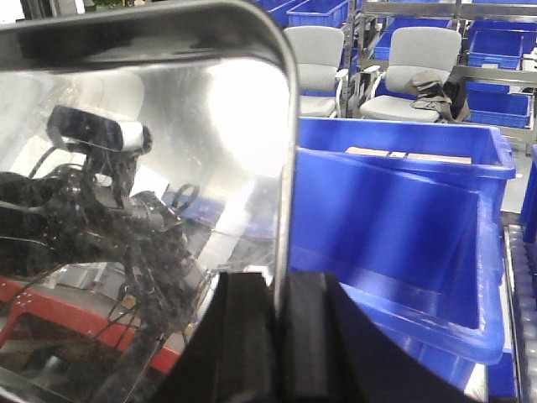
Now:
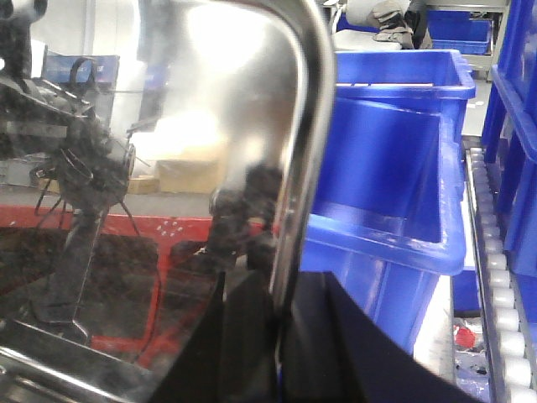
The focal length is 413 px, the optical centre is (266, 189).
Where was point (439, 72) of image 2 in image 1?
[478, 149]
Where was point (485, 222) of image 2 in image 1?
[523, 305]
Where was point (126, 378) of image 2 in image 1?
out of view
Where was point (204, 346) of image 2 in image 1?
on the gripper
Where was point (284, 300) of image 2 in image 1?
on the gripper
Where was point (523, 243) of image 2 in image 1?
out of view
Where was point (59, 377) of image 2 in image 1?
out of view
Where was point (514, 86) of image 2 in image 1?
out of view
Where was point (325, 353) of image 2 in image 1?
on the gripper
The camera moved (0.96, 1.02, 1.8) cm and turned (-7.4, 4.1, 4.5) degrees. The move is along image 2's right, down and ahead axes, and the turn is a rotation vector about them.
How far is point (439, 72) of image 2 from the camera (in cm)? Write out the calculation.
Match in image 1: (478, 149)
Lens distortion: small
With the camera's turn undone = (478, 149) rotated by (7.4, -4.1, -4.5) degrees = (441, 81)
Shift in y = 81 - 72 = 9 px, too small to triangulate
Depth: about 68.2 cm
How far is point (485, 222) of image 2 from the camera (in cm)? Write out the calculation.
Match in image 1: (523, 305)
Lens distortion: small
With the camera's turn undone = (523, 305) rotated by (7.4, -4.1, -4.5) degrees = (484, 228)
Shift in y = 228 - 222 = 6 px, too small to triangulate
Depth: about 61.5 cm
